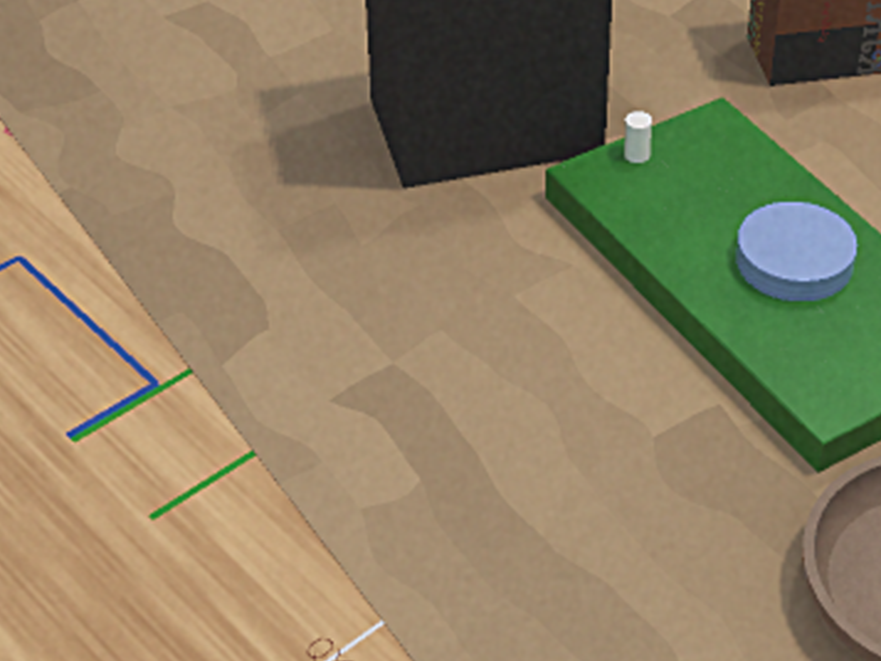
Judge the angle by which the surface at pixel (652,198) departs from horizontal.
0 deg
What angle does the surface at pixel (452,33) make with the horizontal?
90 deg
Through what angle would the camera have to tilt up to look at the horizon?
45 deg
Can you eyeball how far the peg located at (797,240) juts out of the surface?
9 millimeters
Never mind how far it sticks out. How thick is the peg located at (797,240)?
39 millimeters
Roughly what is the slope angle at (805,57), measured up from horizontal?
90 deg
